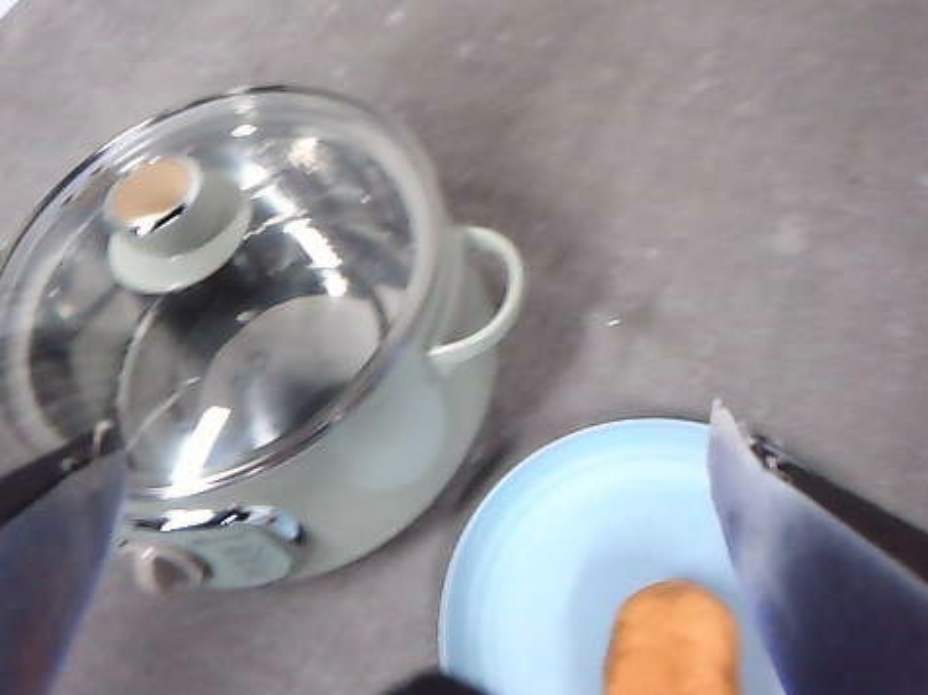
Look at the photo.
Is the plate @ (604, 514) left or right of the gripper, and by how much?
(A) 8.7 centimetres to the left
(B) 8.7 centimetres to the right
(B) 8.7 centimetres to the right

Is the orange-brown potato @ (673, 660) left or right of the gripper, and by how much?
(A) 10.2 centimetres to the left
(B) 10.2 centimetres to the right
(B) 10.2 centimetres to the right

Is the lid @ (139, 319) left or right of the gripper, and by how much?
(A) 14.1 centimetres to the right
(B) 14.1 centimetres to the left
(B) 14.1 centimetres to the left

How far is the orange-brown potato @ (673, 660) beyond where the jaws currently end, along the gripper axis?
(A) 34.9 centimetres
(B) 7.6 centimetres
(C) 16.2 centimetres
(D) 75.0 centimetres
(C) 16.2 centimetres

